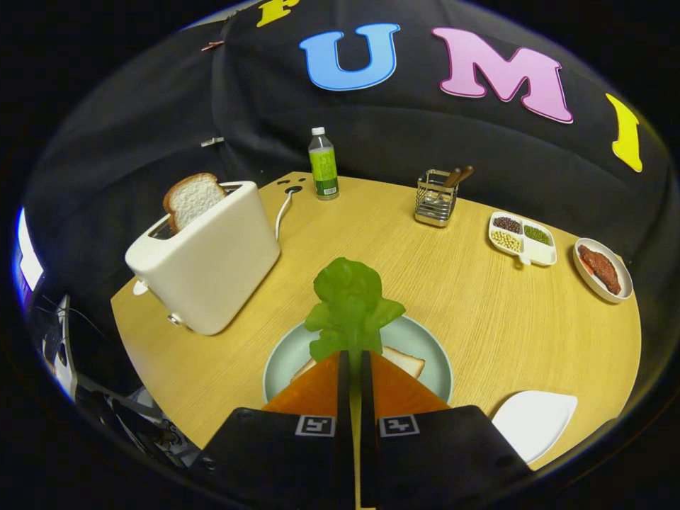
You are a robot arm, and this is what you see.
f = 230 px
From the camera's viewpoint, is the plate at 437,354 closer in than pixel 275,402? No
Which of the two, pixel 451,420 or pixel 245,224, is further from the camera? pixel 245,224
Estimate how far from the lens pixel 348,205 is. In cm, please. Just the number. 53.7
Is pixel 188,129 or pixel 432,404 the nearer one? pixel 432,404
At what distance from the camera does pixel 275,127 appear (cm)? Just the number. 69.7
For the log: distance between pixel 188,129 and the plate at 437,354 (cm)? Just the number. 108.9
